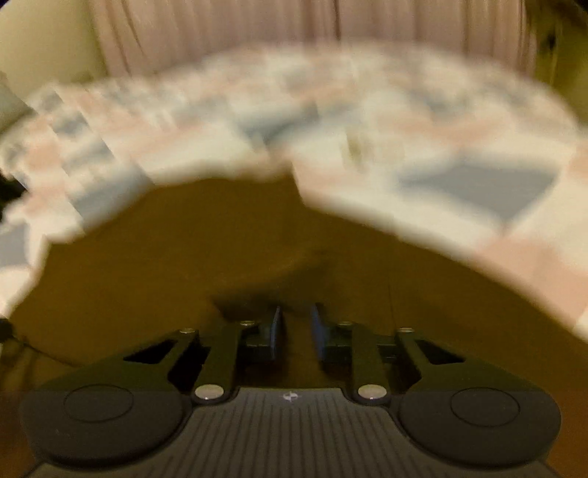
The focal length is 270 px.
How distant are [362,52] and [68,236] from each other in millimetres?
813

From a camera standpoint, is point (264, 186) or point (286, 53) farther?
point (286, 53)

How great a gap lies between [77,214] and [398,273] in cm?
41.9

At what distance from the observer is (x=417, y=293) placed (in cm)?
15.3

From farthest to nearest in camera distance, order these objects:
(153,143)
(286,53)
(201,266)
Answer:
(286,53) > (153,143) > (201,266)

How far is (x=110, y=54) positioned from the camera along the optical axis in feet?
3.842

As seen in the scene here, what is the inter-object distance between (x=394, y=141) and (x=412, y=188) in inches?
3.89

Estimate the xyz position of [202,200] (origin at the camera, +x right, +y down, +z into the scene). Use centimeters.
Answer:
(-9.5, -5.0, 26.4)

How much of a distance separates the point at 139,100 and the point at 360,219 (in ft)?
2.659

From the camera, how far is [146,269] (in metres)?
0.202

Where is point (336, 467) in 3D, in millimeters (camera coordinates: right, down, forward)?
(7, 39, 37)

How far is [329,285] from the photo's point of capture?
0.166m

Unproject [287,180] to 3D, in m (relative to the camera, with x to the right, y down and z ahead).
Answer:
(-0.007, -0.070, 0.268)

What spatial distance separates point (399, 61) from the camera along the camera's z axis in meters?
0.556

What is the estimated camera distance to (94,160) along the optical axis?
0.418 metres

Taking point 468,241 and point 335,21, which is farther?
point 335,21

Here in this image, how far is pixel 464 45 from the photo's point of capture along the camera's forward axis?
83.0cm

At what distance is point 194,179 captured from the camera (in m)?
0.291

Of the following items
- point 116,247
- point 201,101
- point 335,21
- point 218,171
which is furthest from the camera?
point 335,21

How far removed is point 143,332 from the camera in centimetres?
15.6

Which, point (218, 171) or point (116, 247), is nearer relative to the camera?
point (116, 247)

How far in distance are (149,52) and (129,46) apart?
18.2cm

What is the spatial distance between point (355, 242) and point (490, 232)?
13.1cm
